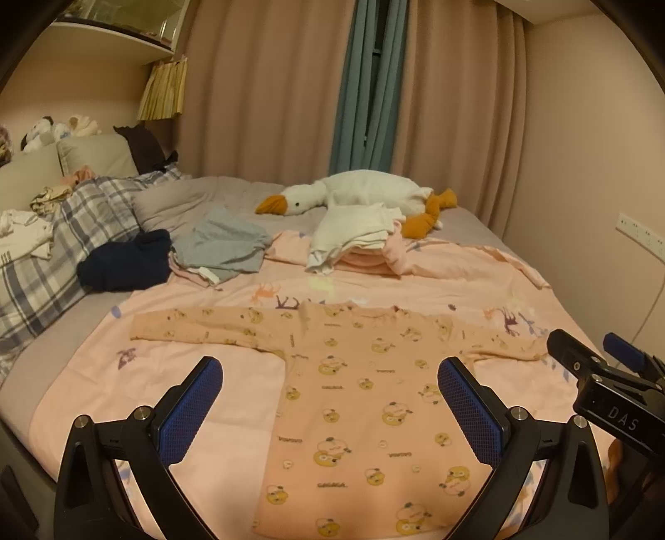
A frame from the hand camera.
between pixel <449, 387> and pixel <238, 233> which is further from camera
a: pixel <238, 233>
b: pixel <449, 387>
-> a
between pixel <251, 184> and pixel <392, 343> which is further from camera
a: pixel <251, 184>
b: pixel <392, 343>
-> a
between pixel <543, 217> and pixel <502, 379> which is further from camera
a: pixel <543, 217>
b: pixel <502, 379>
-> a
Looking at this photo, what's the depth of pixel <176, 148>?
a: 182.5 cm
b: 83.7 cm
c: 123.6 cm
d: 56.7 cm
-> c
Tell me how far it is between pixel <238, 233> and pixel <543, 217>.
a: 92.0 cm
b: 163.0 cm
c: 288.9 cm
-> b
